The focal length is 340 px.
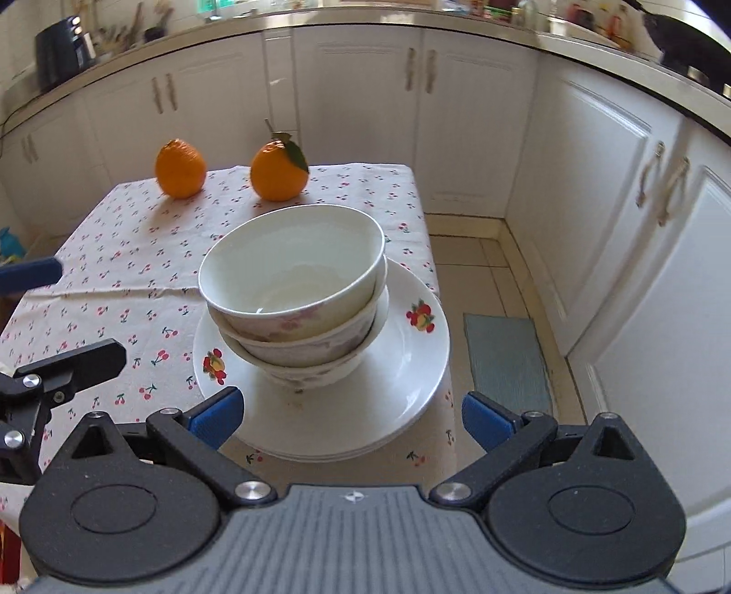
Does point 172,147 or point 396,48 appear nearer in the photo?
point 172,147

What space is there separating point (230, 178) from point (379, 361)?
401 millimetres

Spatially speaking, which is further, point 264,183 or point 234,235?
point 264,183

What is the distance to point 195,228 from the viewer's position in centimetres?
40.2

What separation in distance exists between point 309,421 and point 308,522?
17.0 centimetres

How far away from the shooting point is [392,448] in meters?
0.222

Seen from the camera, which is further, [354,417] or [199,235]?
[199,235]

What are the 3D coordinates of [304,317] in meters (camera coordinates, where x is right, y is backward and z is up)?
(-0.022, -0.152, -0.002)

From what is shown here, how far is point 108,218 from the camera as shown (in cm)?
44.0

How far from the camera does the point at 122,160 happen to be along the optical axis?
101.3 cm

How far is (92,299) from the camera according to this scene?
320mm

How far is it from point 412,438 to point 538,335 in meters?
0.880

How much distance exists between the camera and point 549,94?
0.720m

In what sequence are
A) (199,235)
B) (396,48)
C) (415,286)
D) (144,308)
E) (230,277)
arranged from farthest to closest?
(396,48), (199,235), (144,308), (415,286), (230,277)

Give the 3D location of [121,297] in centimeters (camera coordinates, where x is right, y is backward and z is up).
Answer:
(-26.2, -32.1, 1.9)

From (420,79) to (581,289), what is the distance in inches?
29.44

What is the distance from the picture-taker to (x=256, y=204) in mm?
436

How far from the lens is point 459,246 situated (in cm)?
123.3

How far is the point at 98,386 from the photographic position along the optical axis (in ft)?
0.806

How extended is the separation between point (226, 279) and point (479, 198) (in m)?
1.160

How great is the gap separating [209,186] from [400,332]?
403mm

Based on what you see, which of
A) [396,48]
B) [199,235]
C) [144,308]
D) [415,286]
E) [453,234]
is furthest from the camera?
[453,234]

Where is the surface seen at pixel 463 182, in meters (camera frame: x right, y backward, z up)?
(0.388, -1.103, 0.464)
